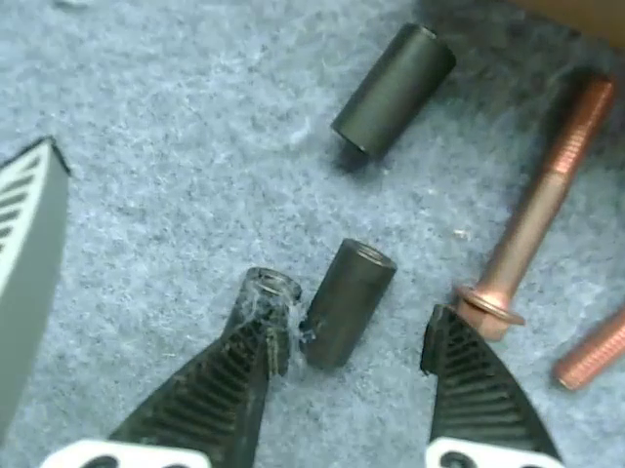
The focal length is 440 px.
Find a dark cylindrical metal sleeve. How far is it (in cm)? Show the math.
Location: (415, 63)
Edge pixels: (354, 145), (436, 36)
Span in the image = sqrt((436 - 354)^2 + (145 - 36)^2) = 136 px
Actual span: about 3.4 cm
Depth = focal length * actual span / span in the image = 440 * 3.4 / 136 = 11.0 cm
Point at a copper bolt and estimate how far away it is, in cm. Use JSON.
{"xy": [484, 302], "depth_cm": 11.6}
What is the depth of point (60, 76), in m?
0.150
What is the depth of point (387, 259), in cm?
12.8
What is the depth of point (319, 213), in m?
0.137
